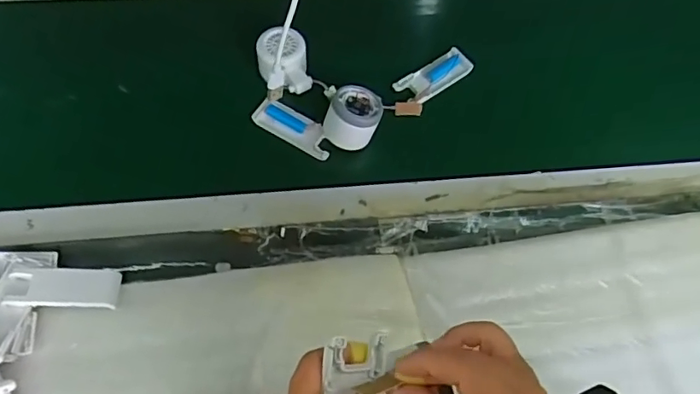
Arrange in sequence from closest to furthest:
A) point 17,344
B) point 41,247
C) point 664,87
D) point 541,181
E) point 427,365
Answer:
point 427,365
point 17,344
point 41,247
point 541,181
point 664,87

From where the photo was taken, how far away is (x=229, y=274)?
0.564 m

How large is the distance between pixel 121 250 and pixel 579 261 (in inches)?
19.38

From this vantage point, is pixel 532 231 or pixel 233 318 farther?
pixel 532 231

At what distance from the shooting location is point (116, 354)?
519 mm

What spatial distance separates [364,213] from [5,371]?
0.378m

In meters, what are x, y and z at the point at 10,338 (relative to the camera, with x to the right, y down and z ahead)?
(-0.313, 0.130, 0.496)

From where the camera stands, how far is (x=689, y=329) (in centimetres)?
56.5

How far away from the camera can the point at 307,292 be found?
0.560 m

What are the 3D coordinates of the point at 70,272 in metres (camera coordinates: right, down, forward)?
(-0.280, 0.076, 0.538)

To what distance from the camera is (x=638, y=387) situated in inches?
21.33

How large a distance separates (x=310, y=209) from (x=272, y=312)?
122mm

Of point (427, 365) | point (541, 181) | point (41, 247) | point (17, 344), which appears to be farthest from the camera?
point (541, 181)

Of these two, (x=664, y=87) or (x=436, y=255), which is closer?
(x=436, y=255)

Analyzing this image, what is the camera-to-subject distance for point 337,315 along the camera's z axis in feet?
1.797

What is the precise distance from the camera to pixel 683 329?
56.3 centimetres

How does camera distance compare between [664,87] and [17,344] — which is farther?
[664,87]

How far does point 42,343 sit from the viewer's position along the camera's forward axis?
51.4 centimetres

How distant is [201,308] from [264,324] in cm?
6.5

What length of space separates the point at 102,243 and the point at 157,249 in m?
0.057

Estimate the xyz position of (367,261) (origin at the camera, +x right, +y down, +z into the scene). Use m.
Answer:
(0.019, 0.069, 0.575)

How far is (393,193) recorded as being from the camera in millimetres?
611

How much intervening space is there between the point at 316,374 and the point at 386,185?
1.065 ft
